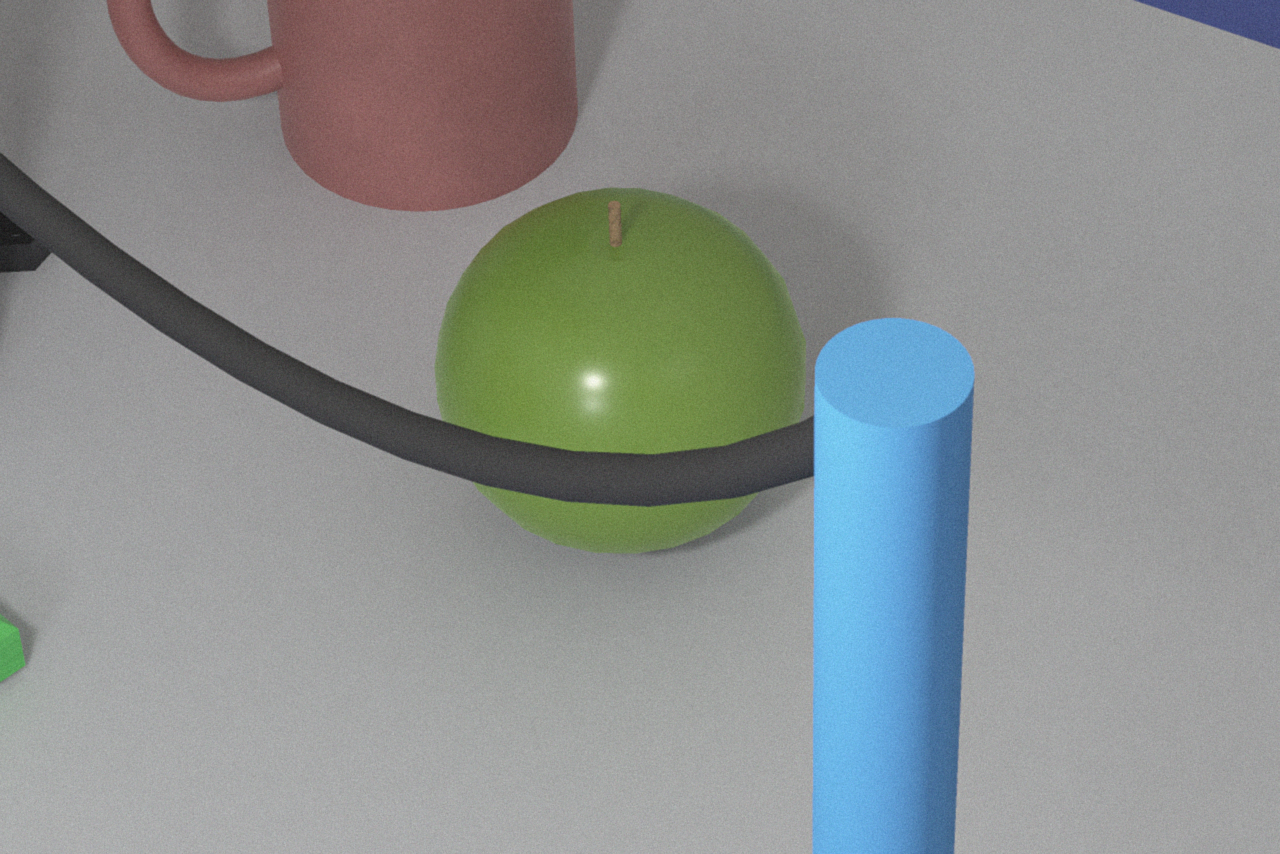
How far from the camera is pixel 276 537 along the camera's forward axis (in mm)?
874

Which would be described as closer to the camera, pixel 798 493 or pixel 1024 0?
pixel 798 493

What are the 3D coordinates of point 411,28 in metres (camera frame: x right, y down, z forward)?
(-0.051, -0.088, 0.910)

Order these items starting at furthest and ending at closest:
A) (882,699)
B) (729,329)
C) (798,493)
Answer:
1. (798,493)
2. (729,329)
3. (882,699)

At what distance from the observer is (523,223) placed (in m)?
0.845

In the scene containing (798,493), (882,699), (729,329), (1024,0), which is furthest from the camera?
(1024,0)

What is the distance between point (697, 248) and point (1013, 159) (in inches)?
5.75

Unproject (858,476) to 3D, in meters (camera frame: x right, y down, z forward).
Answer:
(0.024, 0.005, 0.449)

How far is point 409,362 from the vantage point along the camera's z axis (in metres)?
0.911

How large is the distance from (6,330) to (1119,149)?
259 millimetres

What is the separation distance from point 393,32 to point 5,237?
10.2cm

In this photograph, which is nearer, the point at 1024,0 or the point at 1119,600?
the point at 1119,600

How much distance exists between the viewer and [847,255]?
3.060 feet

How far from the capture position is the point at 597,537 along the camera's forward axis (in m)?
0.839

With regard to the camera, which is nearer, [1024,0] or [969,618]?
[969,618]

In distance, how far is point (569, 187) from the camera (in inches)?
37.49

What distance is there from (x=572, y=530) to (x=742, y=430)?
1.62 inches

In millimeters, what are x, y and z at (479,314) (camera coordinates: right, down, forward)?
(-33, -23, 833)

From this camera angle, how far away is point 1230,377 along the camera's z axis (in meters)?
0.901

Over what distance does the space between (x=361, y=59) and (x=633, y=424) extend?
14.2cm

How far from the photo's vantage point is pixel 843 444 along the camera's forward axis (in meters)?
0.447

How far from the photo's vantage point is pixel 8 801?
2.700 ft

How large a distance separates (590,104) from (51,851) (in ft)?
0.819
